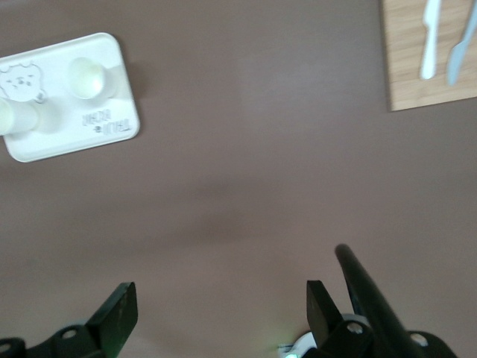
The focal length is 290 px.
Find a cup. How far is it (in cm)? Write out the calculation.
Location: (90, 81)
Opposite edges: (66, 78), (114, 78)
Apparent size = 114 - 66 = 48 px
True size ≈ 8.9 cm
Distance from the camera = focal length · true size / apparent size = 290 · 8.9 / 48 = 53.8 cm
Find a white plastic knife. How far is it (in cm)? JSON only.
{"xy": [429, 72], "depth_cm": 55.6}
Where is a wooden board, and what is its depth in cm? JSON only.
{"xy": [410, 91], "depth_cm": 56.6}
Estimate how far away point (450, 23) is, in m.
0.537
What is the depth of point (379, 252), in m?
0.641
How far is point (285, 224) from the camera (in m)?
0.642
